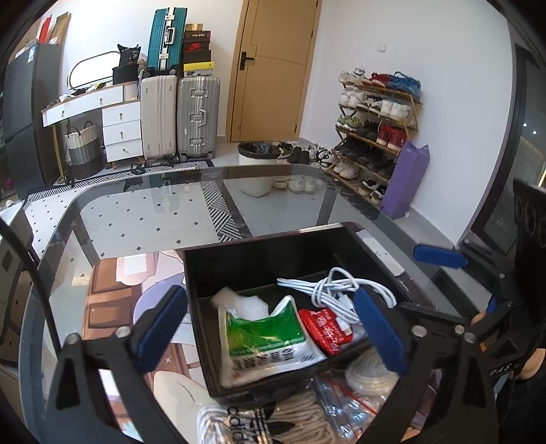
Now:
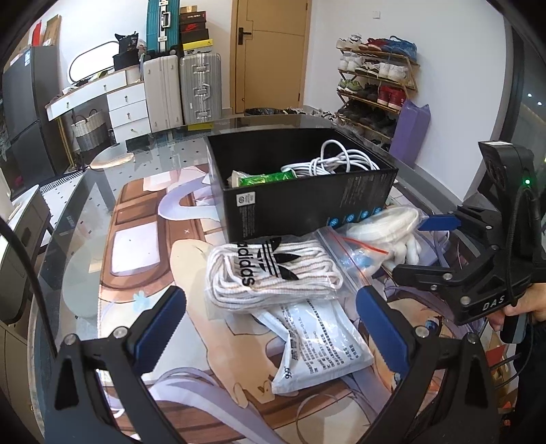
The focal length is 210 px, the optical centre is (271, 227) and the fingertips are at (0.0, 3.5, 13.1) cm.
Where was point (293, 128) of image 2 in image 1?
[294, 234]
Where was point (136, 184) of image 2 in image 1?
[108, 267]
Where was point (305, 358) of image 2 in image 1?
out of view
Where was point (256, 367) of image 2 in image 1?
out of view
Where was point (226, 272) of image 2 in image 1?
[218, 441]
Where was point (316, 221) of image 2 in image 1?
[313, 368]
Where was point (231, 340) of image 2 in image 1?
out of view
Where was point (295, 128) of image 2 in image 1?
[296, 234]
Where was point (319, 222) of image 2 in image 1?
[316, 368]
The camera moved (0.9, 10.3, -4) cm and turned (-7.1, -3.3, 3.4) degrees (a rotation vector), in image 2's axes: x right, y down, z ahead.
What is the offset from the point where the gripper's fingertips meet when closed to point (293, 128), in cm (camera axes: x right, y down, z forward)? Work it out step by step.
In image 1: (294, 234)
Lens distortion: too large to triangulate
Depth by eye ≈ 23.8 cm
Right of the camera ≈ 2.8 cm
Down from the camera ≈ -12.1 cm
Offset = (right, down, depth) − fingertips = (2.8, -12.1, 23.8) − (0.0, 3.5, 13.1) = (2.8, -15.6, 10.7) cm
Between the fingers? no
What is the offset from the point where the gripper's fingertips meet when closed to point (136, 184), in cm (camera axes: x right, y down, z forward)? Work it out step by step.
In image 1: (108, 267)
Lens distortion: too large to triangulate
Depth by eye ≈ 26.8 cm
Right of the camera ≈ -20.6 cm
Down from the camera ≈ -6.6 cm
Offset = (right, down, depth) − fingertips = (-20.6, -6.6, 26.8) − (0.0, 3.5, 13.1) = (-20.6, -10.1, 13.7) cm
Between the fingers? no
